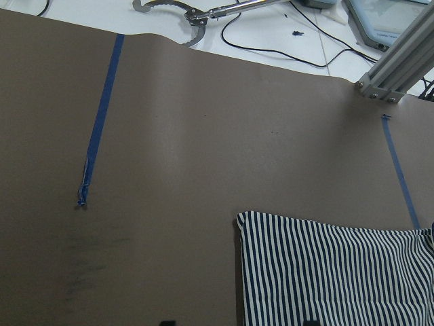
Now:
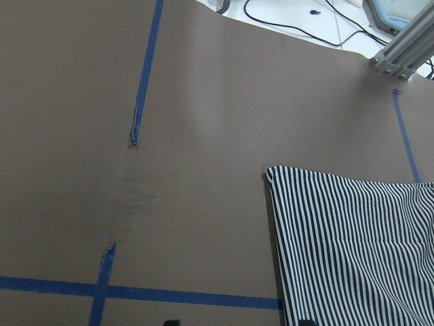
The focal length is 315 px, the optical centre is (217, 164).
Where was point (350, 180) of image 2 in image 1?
[334, 227]
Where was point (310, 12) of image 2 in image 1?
[293, 33]
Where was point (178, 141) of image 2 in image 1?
[134, 196]
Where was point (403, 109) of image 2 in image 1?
[395, 136]
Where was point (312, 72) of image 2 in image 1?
[291, 102]
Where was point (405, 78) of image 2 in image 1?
[394, 101]
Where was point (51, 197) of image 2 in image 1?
out of view
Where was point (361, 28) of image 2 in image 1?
[347, 47]
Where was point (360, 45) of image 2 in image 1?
[347, 64]
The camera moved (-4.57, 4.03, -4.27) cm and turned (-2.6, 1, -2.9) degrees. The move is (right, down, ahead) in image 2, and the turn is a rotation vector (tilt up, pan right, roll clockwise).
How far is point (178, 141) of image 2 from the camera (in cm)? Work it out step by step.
Match in image 1: (134, 196)
Lens distortion: small
Corrected for the turn = (134, 196) rotated by (2.6, -1, 2.9) degrees = (127, 177)
Parallax in x = 127 - 178 = -51 px
Pixels from centre = 127 - 217 = -90 px
Depth = (focal length * move right - pixels from centre * move ahead) / parallax = (315 * (-4.57) - (-90) * (-4.27)) / (-51) = (-1439.55 - 384.3) / (-51) = -1823.85 / (-51) = 35.8 cm
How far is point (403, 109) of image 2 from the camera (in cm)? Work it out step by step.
Match in image 1: (395, 136)
Lens distortion: small
Corrected for the turn = (395, 136) rotated by (2.6, -1, 2.9) degrees = (390, 131)
Parallax in y = 131 - 109 = 22 px
Pixels from centre = 131 - 164 = -33 px
Depth = (focal length * move down - pixels from centre * move ahead) / parallax = (315 * 4.03 - (-33) * (-4.27)) / 22 = (1269.45 - 140.91) / 22 = 1128.54 / 22 = 51.3 cm
